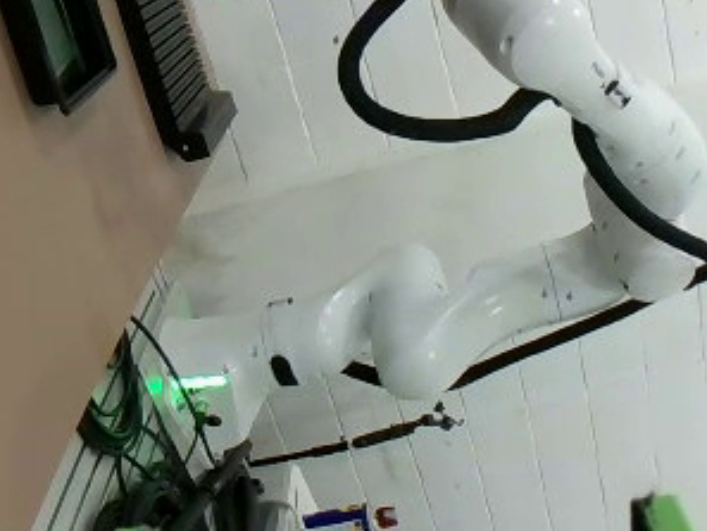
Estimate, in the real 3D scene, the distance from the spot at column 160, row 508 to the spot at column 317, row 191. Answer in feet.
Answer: 4 ft
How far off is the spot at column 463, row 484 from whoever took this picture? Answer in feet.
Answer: 9 ft
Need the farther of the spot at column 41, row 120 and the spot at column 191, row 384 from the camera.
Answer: The spot at column 191, row 384
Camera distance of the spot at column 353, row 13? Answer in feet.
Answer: 7 ft
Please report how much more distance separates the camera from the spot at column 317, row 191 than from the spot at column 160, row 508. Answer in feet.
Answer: 4 ft
